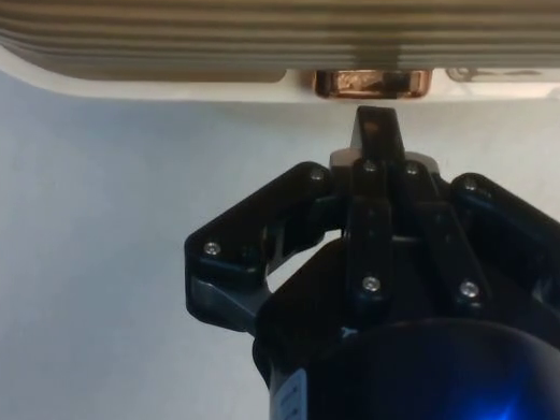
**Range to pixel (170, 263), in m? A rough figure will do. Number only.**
0.43

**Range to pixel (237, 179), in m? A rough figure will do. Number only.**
0.41

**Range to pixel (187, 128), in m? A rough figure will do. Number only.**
0.40

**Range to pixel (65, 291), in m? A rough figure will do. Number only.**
0.44

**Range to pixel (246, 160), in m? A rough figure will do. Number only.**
0.41

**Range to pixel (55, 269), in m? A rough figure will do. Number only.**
0.43

